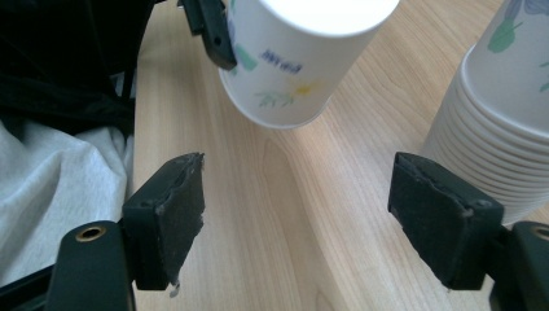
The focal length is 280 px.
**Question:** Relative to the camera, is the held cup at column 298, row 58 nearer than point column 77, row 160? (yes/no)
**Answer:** Yes.

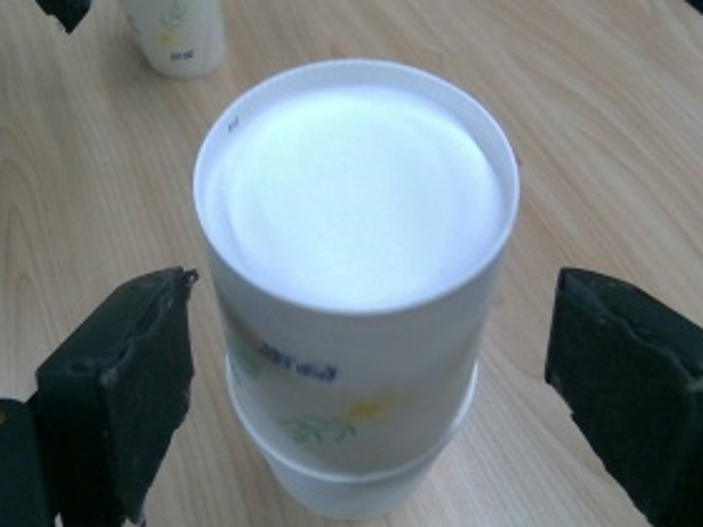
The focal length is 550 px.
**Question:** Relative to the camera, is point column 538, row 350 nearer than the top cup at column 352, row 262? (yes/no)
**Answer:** No.

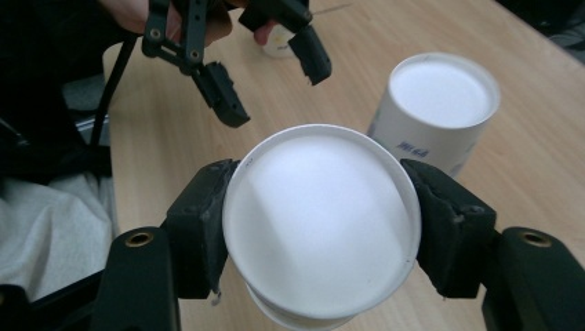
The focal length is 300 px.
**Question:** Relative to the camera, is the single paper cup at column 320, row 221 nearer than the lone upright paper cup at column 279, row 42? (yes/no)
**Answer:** Yes.

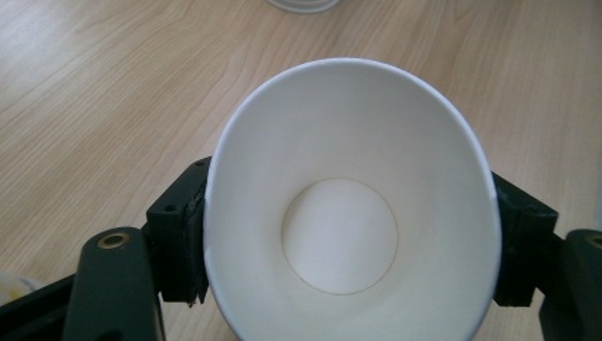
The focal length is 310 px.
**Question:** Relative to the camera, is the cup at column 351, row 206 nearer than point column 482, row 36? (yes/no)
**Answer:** Yes.

